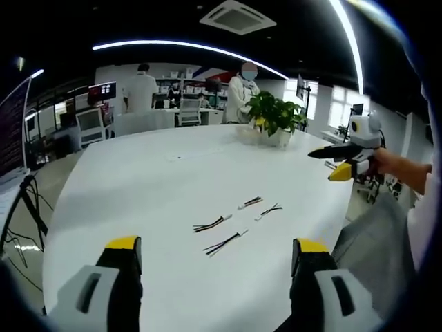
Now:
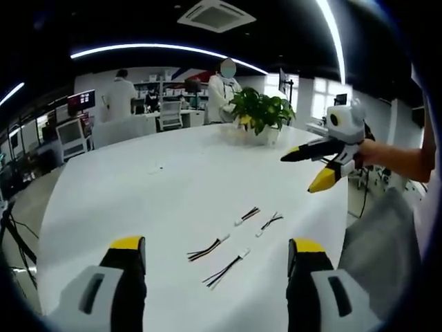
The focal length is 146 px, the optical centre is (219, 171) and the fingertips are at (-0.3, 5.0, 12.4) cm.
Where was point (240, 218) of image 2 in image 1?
[243, 203]
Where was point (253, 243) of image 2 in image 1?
[252, 225]
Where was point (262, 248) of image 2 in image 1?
[260, 230]
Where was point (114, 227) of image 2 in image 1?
[128, 205]
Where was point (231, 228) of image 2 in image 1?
[234, 210]
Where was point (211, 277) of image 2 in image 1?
[211, 247]
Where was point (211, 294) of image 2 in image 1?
[209, 260]
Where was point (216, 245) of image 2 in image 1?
[219, 222]
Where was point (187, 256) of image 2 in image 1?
[193, 228]
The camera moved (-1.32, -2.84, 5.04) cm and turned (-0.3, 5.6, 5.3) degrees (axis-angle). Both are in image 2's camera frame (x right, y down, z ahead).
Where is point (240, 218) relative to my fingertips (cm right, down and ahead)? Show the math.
In image 1: (243, 203)
Lens distortion: small
Without the rotation = (243, 203) rotated by (0.3, -5.6, -5.3) degrees = (231, 200)
Parallax in y = 200 - 218 = -18 px
Pixels from centre = 200 - 171 = 29 px
Depth = (focal length × move down - pixels from centre × move ahead) / parallax = (146 × (-2.84) - 29 × 5.04) / (-18) = (-414.64 - 146.16) / (-18) = -560.8 / (-18) = 31.2 cm
Right of the camera ≈ 4.6 cm
Down from the camera ≈ 10.3 cm
Offset = (right, down, depth) - fingertips = (4.6, 10.3, 31.2) - (-0.3, 5.0, 12.4) = (4.9, 5.3, 18.8) cm
If I closed now, would that point be between the fingertips? no
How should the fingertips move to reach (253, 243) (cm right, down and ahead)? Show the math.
In image 1: (252, 225)
Lens distortion: too large to triangulate
Depth by eye ≈ 24.6 cm
Right of the camera ≈ 6.4 cm
Down from the camera ≈ 13.5 cm
Offset = (right, down, depth) - fingertips = (6.4, 13.5, 24.6) - (-0.3, 5.0, 12.4) = (6.7, 8.5, 12.2) cm
If I closed now, would that point be between the fingertips? no
